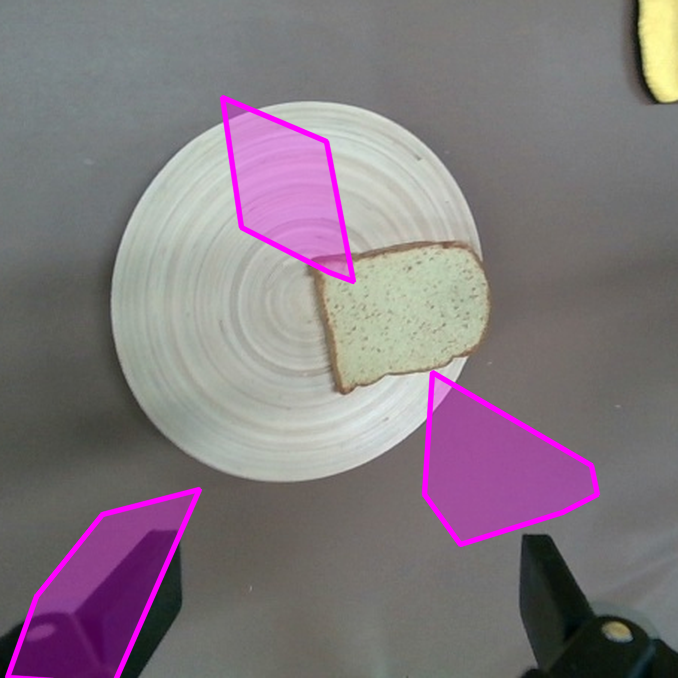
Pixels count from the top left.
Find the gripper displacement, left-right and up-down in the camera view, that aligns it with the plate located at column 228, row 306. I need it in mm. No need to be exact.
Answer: 113 mm left and 54 mm up, then it's aligned.
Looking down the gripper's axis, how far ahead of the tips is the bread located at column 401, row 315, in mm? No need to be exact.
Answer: Something like 321 mm.
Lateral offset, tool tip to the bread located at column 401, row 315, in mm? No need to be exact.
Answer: Should be 20 mm right.
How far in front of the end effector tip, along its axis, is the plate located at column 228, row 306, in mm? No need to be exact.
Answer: Close to 283 mm.
